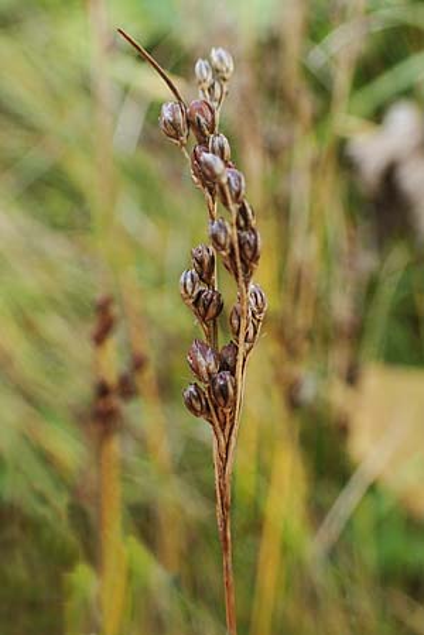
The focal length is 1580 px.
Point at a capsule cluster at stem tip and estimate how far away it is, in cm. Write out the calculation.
Pixel: (222, 246)
Edge pixels: (211, 51), (225, 429)
Span in the image = √((225 - 211)² + (429 - 51)²) = 378 px
Physical span ≈ 3.1 cm
Distance from the camera = focal length · physical span / span in the image = 1580 · 3.1 / 378 = 13.0 cm
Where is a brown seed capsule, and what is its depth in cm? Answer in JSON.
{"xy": [199, 168], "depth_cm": 12.5}
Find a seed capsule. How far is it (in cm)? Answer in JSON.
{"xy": [174, 122], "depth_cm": 13.1}
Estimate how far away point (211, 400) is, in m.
0.13
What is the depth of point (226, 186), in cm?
12.2
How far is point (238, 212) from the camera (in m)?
0.12
